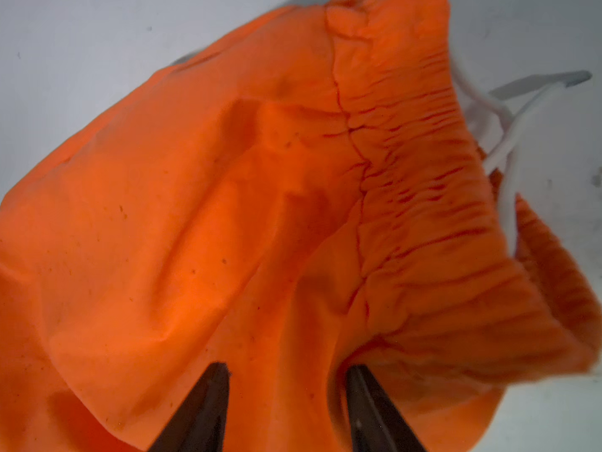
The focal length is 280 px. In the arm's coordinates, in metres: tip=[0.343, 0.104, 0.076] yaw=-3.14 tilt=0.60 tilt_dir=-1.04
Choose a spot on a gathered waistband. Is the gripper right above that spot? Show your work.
Gathered waistband: at (425, 185)
Spot straight below the gripper: (303, 350)
Error right in the image: about 0.047 m
Error up in the image: about 0.062 m
Image right, in the arm's axes = (cos(yaw), sin(yaw)) = (cos(-3.14), sin(-3.14)) = (-1.000, -0.002)
Image up, in the arm's axes = (-sin(yaw), cos(yaw)) = (0.002, -1.000)
Move = error right * image right + error up * image up = 0.047 * (-1.000, -0.002) + 0.062 * (0.002, -1.000) = (-0.047, -0.062) m
New position = tip + move = (0.343, 0.104) + (-0.047, -0.062) = (0.296, 0.042) m
Distance to move = sqrt((-0.047)^2 + (-0.062)^2) = 0.078 m
Lined up (within 0.02 m)? 0.078 >= 0.02, so no
